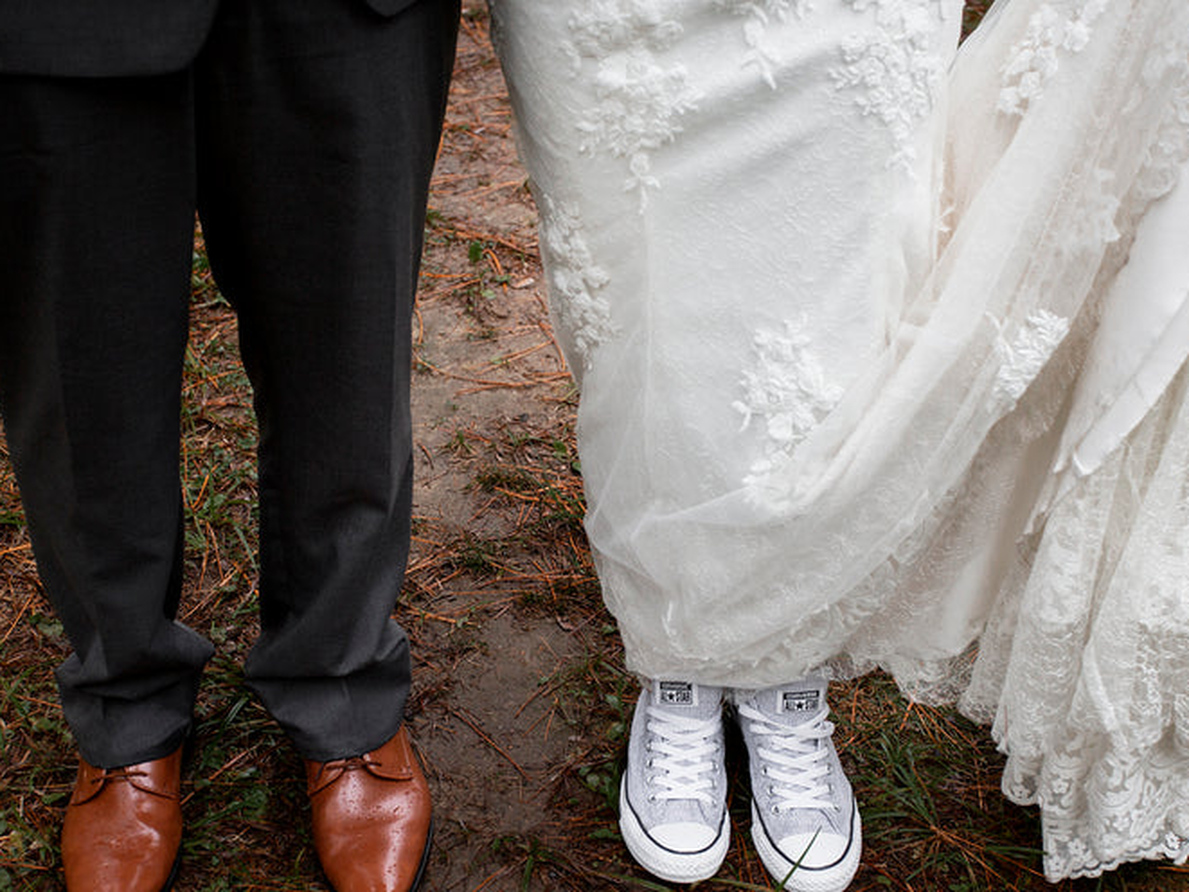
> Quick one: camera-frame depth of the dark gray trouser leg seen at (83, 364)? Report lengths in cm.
104 centimetres
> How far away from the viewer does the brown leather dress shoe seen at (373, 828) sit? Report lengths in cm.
132 centimetres
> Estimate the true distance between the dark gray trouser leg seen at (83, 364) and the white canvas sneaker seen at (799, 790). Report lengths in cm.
76 centimetres
